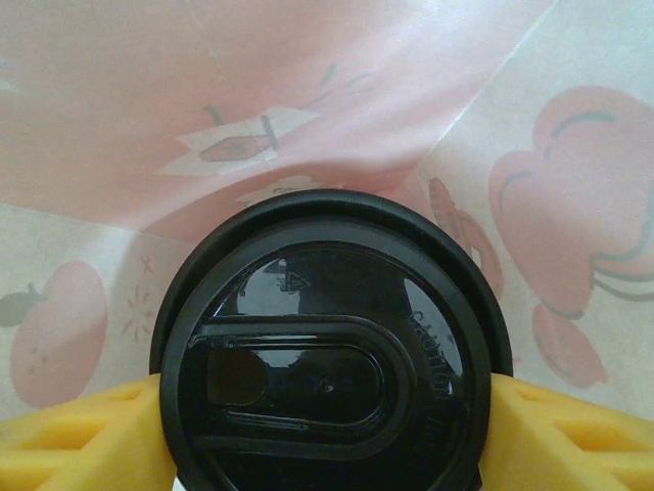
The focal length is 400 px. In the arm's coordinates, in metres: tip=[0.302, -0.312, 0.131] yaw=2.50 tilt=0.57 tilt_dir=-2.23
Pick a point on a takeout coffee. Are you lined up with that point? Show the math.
Takeout coffee: at (327, 359)
Where the gripper would land: (327, 395)
Gap right in the picture ≈ 0.001 m
Gap up in the picture ≈ 0.009 m
Picture right, in the arm's axes = (cos(yaw), sin(yaw)) = (cos(2.50), sin(2.50)) = (-0.801, 0.598)
Picture up, in the arm's axes = (-sin(yaw), cos(yaw)) = (-0.598, -0.801)
Move = gap right * picture right + gap up * picture up = 0.001 * (-0.801, 0.598) + 0.009 * (-0.598, -0.801) = (-0.006, -0.007) m
New position = tip + move = (0.302, -0.312) + (-0.006, -0.007) = (0.296, -0.319) m
Length of the move = sqrt((-0.006)^2 + (-0.007)^2) = 0.009 m
Lined up (within 0.02 m)? 0.009 < 0.02, so yes
